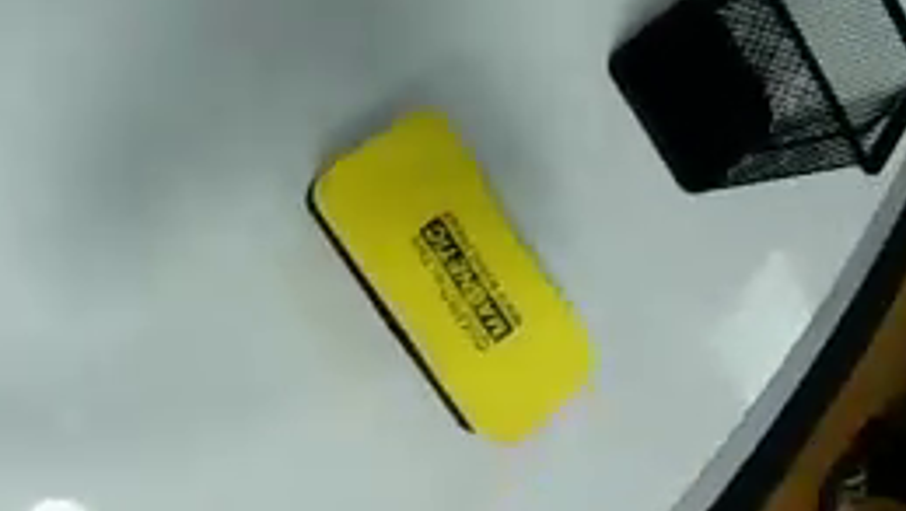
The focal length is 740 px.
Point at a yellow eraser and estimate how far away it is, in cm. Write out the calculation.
Position in the image: (407, 208)
Edges: (364, 144), (551, 415)
Size in the image = √((551 − 364)² + (415 − 144)²) = 329 px
Actual size ≈ 11.0 cm
Depth = focal length × actual size / size in the image = 740 × 11.0 / 329 = 24.7 cm
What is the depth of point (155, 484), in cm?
22.5
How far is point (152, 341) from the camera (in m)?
0.229
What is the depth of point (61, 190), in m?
0.224
